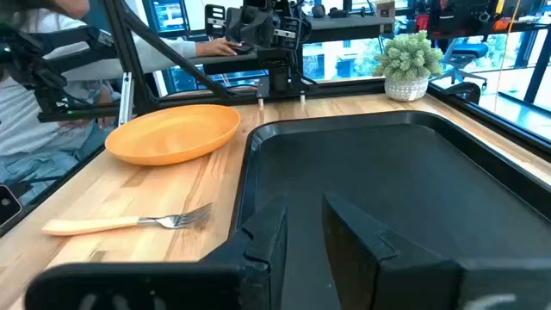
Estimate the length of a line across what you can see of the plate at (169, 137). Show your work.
Actual span: about 23.4 cm
Opposite edges: (106, 149), (238, 122)
Span in pixels = sqrt((238 - 106)^2 + (149 - 122)^2) = 135 px
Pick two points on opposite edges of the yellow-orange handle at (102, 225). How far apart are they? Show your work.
Actual span: about 11.0 cm
Opposite edges: (42, 228), (137, 224)
Span in pixels = sqrt((137 - 42)^2 + (228 - 224)^2) = 95 px
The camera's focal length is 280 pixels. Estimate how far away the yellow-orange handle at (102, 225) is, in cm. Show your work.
Distance = focal length * actual span / span in pixels = 280 * 11.0 / 95 = 32.4 cm
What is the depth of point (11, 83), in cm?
71.9
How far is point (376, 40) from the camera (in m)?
1.193
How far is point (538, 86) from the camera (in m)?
2.541
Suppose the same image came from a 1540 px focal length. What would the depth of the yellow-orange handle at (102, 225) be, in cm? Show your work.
Distance = focal length * actual span / span in pixels = 1540 * 11.0 / 95 = 178.3 cm
